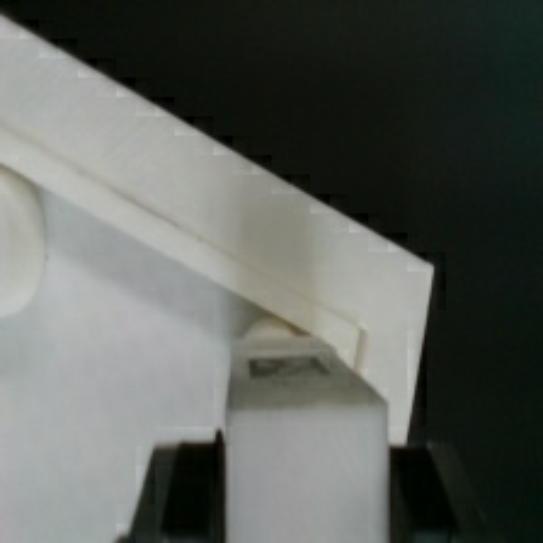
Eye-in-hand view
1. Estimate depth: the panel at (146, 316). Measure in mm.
I'd estimate 161 millimetres.
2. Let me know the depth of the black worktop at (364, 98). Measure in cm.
The depth is 16.5 centimetres.
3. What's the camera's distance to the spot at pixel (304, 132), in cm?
Close to 16.4 centimetres.
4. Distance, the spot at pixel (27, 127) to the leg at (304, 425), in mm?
Roughly 120 millimetres.
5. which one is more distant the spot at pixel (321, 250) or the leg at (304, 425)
The spot at pixel (321, 250), it's more distant.
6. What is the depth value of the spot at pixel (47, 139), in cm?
Approximately 13.3 centimetres.
